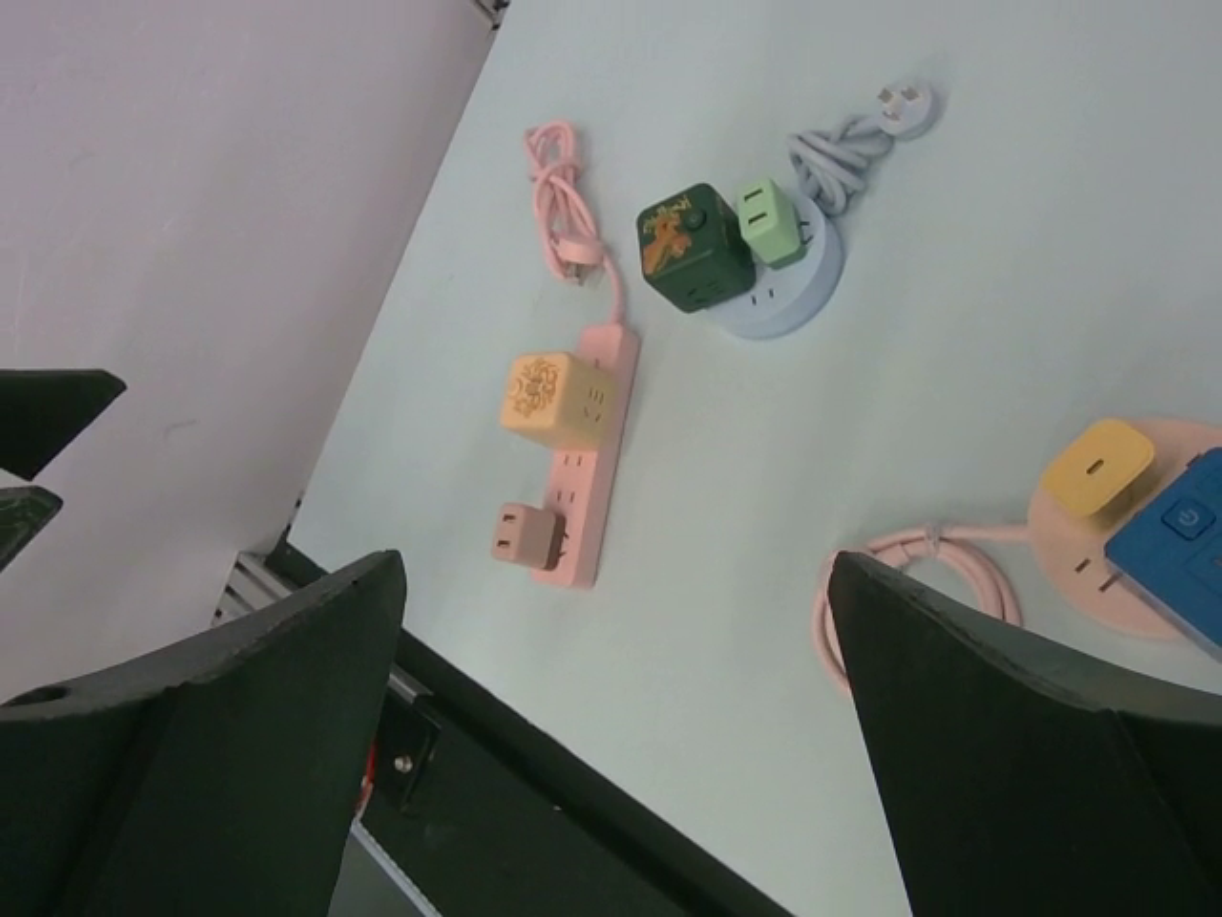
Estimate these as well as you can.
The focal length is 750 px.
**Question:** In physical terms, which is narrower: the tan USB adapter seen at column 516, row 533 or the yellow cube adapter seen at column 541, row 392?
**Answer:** tan USB adapter

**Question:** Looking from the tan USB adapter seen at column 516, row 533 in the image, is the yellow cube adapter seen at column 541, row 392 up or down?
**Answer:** up

